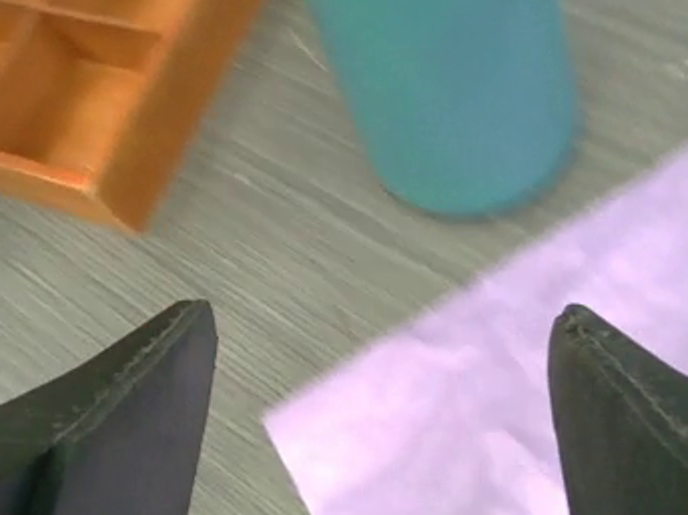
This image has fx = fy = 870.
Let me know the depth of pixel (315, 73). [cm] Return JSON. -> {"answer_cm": 44.4}
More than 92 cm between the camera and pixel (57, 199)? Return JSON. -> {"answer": false}
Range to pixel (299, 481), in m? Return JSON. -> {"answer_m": 0.360}
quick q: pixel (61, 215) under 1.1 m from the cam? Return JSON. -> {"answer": true}
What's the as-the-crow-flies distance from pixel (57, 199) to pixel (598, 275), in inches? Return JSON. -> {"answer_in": 10.2}
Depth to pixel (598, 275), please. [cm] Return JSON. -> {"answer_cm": 35.8}
